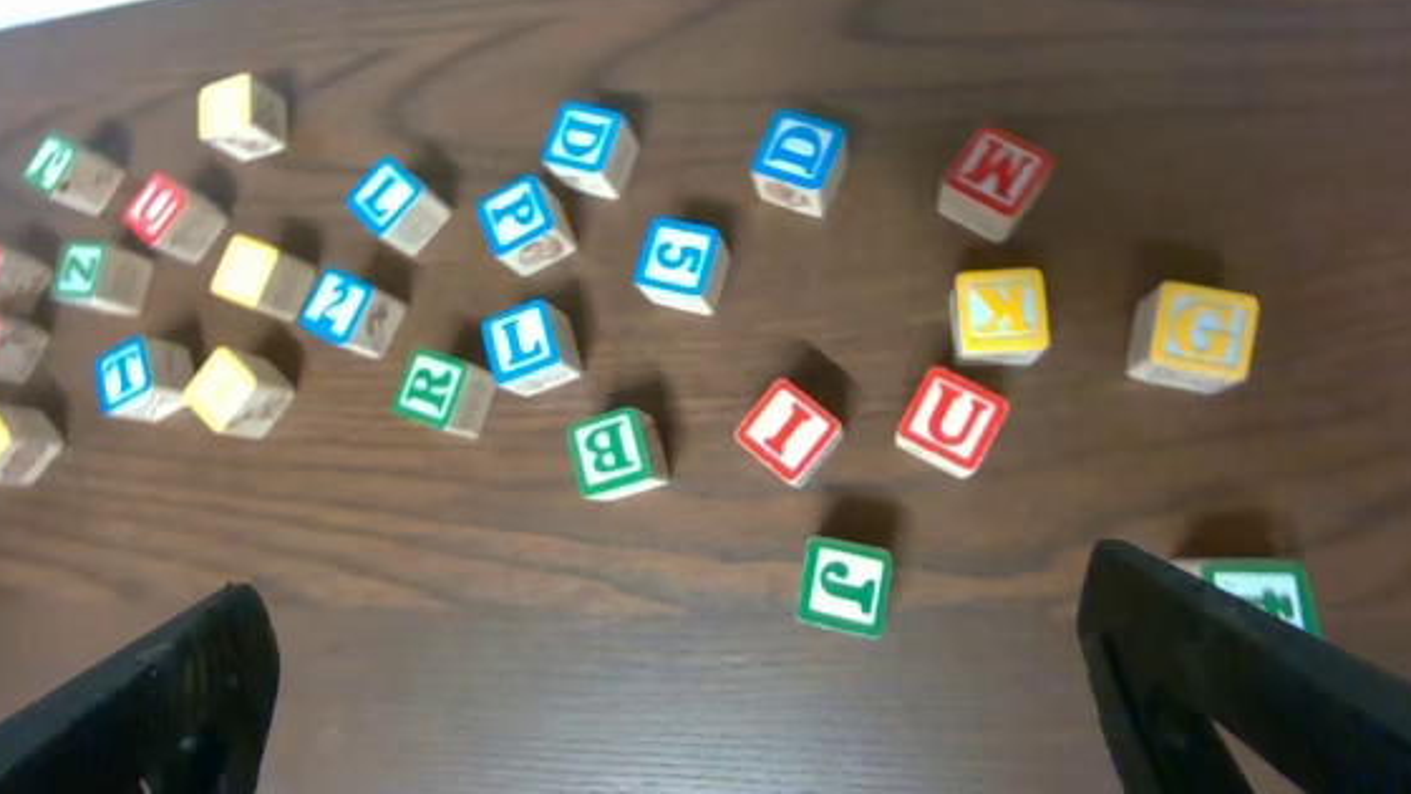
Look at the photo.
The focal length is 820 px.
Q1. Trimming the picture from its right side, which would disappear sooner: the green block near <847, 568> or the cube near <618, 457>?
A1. the green block

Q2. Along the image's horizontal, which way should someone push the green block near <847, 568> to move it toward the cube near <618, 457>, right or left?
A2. left

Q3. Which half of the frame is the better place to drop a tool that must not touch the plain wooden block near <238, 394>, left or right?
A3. right

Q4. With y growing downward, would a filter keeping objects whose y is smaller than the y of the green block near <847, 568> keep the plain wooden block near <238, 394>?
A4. yes

